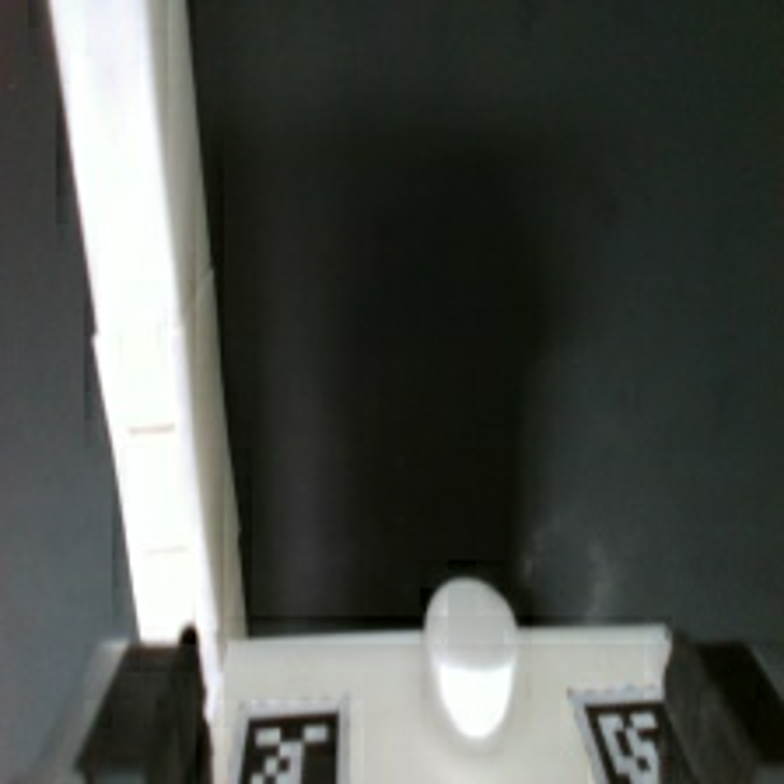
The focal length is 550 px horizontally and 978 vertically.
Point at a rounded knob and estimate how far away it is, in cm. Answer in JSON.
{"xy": [474, 659], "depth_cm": 10.7}
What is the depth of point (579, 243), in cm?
16.8
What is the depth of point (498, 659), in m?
0.11
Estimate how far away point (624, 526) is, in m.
0.19
